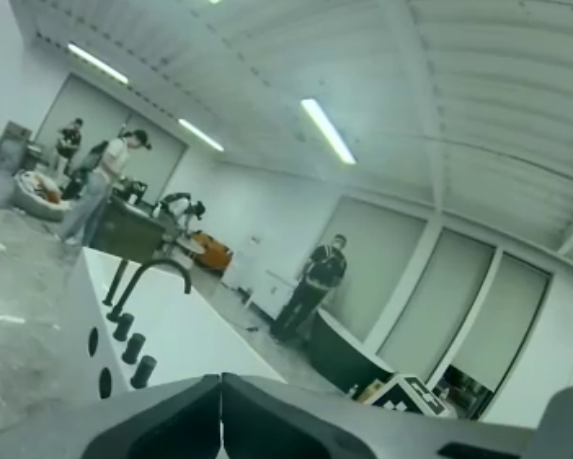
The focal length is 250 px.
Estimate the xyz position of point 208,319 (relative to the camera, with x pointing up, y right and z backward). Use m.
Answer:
(-0.502, -0.417, -1.260)

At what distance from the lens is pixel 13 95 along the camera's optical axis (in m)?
2.81

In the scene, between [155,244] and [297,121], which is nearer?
[155,244]

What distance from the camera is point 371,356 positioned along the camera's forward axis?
2.76 metres

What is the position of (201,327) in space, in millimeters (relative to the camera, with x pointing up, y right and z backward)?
(-552, -454, -1250)

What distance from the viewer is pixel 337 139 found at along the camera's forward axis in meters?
2.94

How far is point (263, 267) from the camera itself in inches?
183.25

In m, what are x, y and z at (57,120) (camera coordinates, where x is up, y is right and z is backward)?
(2.639, -4.766, -3.716)

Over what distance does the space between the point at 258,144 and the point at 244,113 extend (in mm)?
954

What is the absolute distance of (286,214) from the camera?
16.059 feet

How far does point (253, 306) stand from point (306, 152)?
279.7 cm

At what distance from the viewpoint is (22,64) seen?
8.994 ft

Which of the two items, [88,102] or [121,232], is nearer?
[121,232]

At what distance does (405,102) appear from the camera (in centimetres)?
232.5

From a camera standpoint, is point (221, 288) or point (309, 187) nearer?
point (221, 288)

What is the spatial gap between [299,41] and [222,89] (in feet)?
5.64

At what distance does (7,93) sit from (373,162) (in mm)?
7027

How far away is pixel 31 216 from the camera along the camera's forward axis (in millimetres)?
2005

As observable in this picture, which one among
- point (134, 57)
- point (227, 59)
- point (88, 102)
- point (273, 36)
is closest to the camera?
point (273, 36)

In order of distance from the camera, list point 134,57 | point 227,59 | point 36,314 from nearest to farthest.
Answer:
1. point 36,314
2. point 227,59
3. point 134,57

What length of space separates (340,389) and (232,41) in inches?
163.45

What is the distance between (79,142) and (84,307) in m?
4.97

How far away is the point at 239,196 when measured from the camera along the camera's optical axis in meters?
5.63
